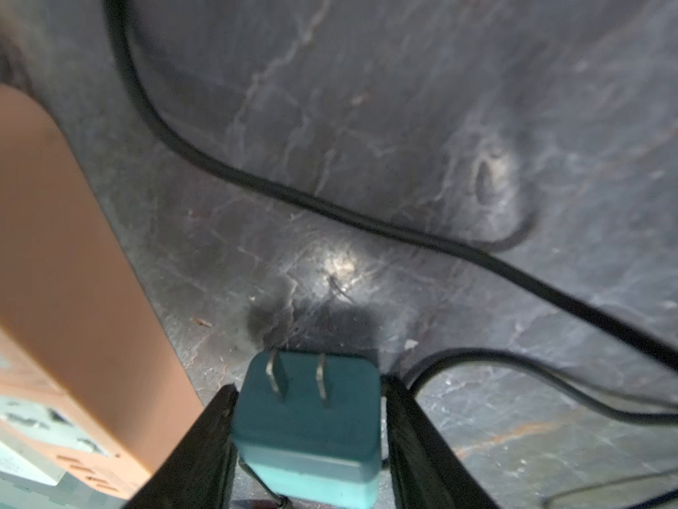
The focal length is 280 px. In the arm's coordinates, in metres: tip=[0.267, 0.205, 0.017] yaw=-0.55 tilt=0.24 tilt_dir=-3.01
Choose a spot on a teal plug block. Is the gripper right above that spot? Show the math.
Teal plug block: at (307, 433)
Going straight down, the gripper lands at: (312, 408)
Offset right in the image ≈ 0.002 m
Offset up in the image ≈ 0.014 m (measured parallel to the ground, though from here the point appears below the landing spot)
Image right, in the arm's axes = (cos(yaw), sin(yaw)) = (cos(-0.55), sin(-0.55)) = (0.853, -0.523)
Image up, in the arm's axes = (-sin(yaw), cos(yaw)) = (0.523, 0.853)
Move = offset right × image right + offset up × image up = 0.002 × (0.853, -0.523) + 0.014 × (0.523, 0.853) = (0.009, 0.011) m
Target = tip + move = (0.267, 0.205) + (0.009, 0.011) = (0.276, 0.216) m
Length of the move = √(0.009² + 0.011²) = 0.014 m
Lined up (within 0.02 m)? 0.014 < 0.02, so yes
